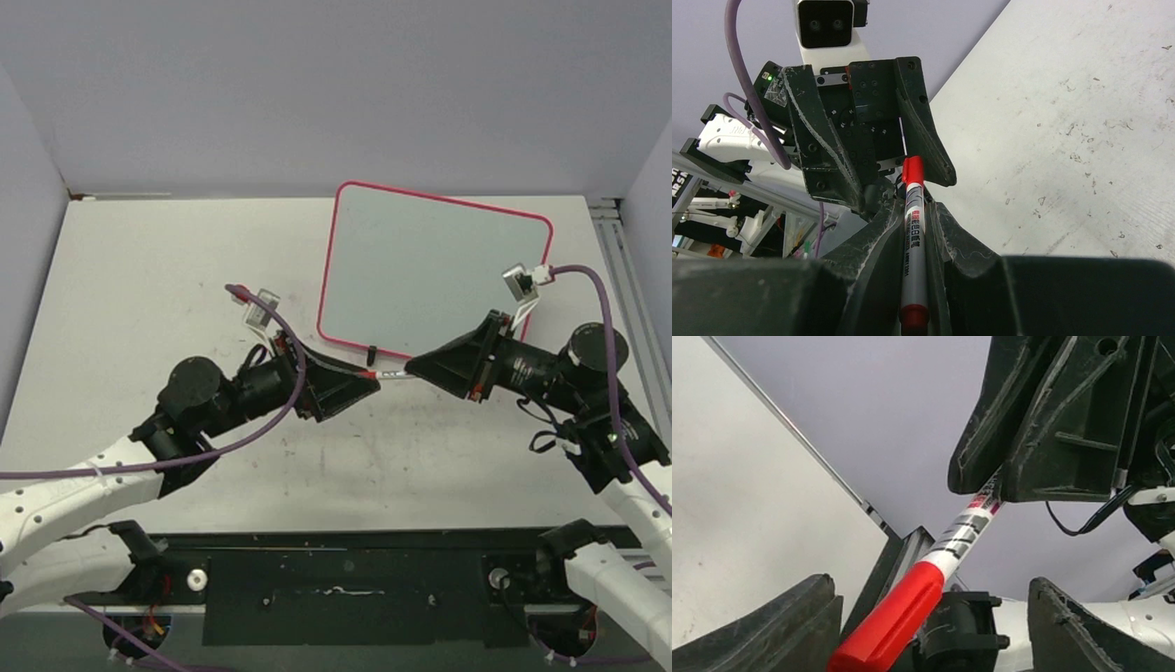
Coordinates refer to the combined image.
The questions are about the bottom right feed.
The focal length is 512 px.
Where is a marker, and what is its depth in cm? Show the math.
Pixel: (959, 539)
Edges: (906, 573), (937, 601)
Span in the image = √((937 − 906)² + (601 − 573)²) = 42 px
Physical span ≈ 1.2 cm
Depth = focal length × physical span / span in the image = 512 × 1.2 / 42 = 14.6 cm
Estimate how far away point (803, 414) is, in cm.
73.2
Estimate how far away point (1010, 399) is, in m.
0.196
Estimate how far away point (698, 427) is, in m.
0.539
